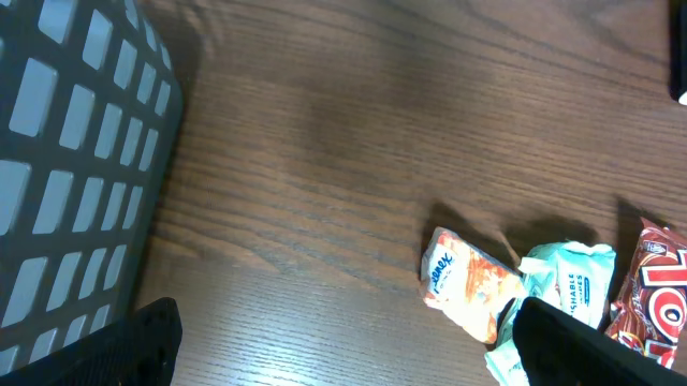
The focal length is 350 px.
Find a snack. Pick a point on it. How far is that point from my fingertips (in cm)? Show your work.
Where the fingertips would meet: pixel (343, 317), depth ≈ 9.5 cm
Snack: pixel (470, 285), depth ≈ 21.8 cm
Forward = object depth − fingertip depth = 21.8 − 9.5 = 12.3 cm
Right of the fingertips ≈ 7.9 cm
Down from the fingertips ≈ 2.4 cm
Distance = √(forward² + right² + down²) = √(12.3² + 7.9² + 2.4²) = 14.8 cm
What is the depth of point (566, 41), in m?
0.278
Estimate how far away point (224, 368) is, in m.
0.248
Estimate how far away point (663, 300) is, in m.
0.220
